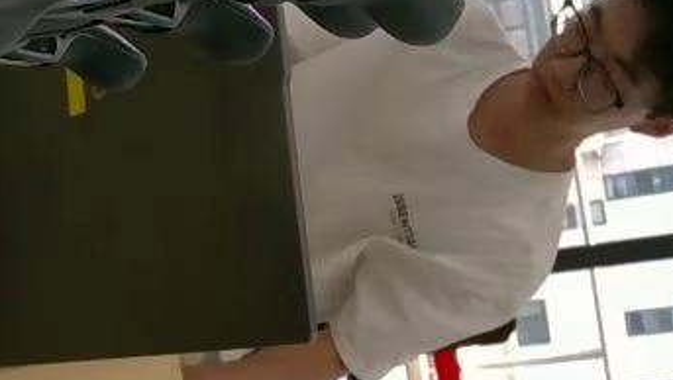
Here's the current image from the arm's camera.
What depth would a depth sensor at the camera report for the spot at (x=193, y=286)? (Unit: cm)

42.7 cm

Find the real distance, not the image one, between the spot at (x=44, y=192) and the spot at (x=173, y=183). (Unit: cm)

9.4 cm

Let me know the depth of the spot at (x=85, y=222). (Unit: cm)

46.1 cm

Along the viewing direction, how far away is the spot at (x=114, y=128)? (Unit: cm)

45.4 cm

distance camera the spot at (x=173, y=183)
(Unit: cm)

43.6 cm

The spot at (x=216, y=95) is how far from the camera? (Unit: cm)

42.4 cm

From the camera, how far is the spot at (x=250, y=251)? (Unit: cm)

41.3 cm

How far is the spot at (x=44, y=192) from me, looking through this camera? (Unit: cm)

47.6 cm

